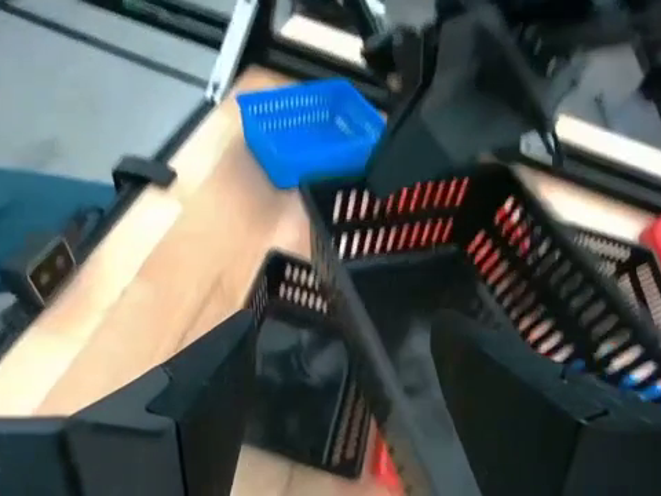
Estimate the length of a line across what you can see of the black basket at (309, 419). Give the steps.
Physical size ≈ 15.3 cm
Edge pixels: (306, 262), (308, 464)
Size in the image = √((308 - 306)² + (464 - 262)²) = 202 px
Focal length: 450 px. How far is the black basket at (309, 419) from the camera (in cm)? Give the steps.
Distance = focal length · physical size / size in the image = 450 · 15.3 / 202 = 34.1 cm
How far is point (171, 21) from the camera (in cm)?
64.3
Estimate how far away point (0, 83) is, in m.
1.780
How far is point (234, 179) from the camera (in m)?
0.489
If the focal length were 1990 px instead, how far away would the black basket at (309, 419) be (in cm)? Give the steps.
Distance = focal length · physical size / size in the image = 1990 · 15.3 / 202 = 150.7 cm
